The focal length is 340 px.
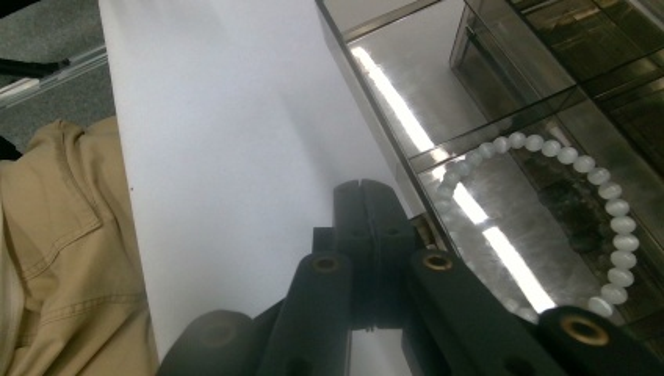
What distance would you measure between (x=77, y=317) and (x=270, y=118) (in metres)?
0.255

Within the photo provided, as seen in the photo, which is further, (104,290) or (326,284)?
(104,290)

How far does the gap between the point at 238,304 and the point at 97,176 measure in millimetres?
256

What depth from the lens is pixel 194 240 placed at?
0.201 m

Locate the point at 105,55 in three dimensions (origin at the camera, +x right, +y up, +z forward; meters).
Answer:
(-0.767, 0.449, 1.149)

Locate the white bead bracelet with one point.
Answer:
(584, 204)

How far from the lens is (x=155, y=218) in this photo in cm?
21.0

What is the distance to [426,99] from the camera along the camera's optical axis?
0.706 feet

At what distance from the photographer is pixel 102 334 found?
314mm

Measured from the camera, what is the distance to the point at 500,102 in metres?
0.187

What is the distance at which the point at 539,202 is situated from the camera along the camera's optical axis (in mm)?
183

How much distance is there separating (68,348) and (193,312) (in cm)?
20.6

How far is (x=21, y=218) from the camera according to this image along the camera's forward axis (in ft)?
1.089

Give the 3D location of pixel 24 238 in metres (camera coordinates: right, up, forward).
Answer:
(-0.300, -0.050, 0.330)

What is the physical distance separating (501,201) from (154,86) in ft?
0.805

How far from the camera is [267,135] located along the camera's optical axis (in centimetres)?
22.1

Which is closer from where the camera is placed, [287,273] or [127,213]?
[287,273]

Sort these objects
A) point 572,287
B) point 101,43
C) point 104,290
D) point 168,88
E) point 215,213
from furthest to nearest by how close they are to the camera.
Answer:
point 101,43, point 104,290, point 168,88, point 215,213, point 572,287
